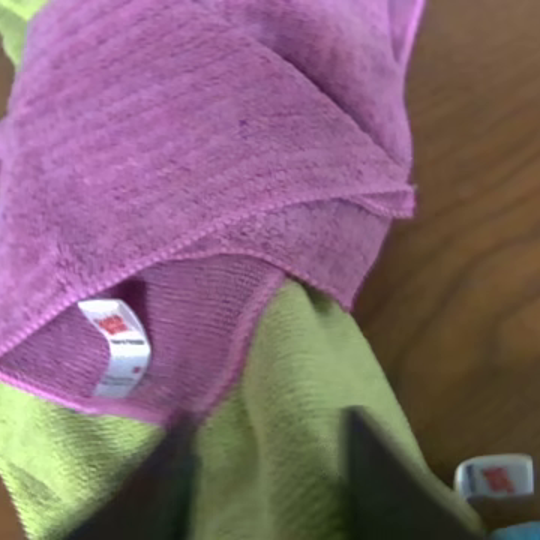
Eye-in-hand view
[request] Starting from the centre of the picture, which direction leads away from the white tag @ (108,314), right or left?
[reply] Right.
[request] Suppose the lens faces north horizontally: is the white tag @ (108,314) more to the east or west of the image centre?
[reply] West.
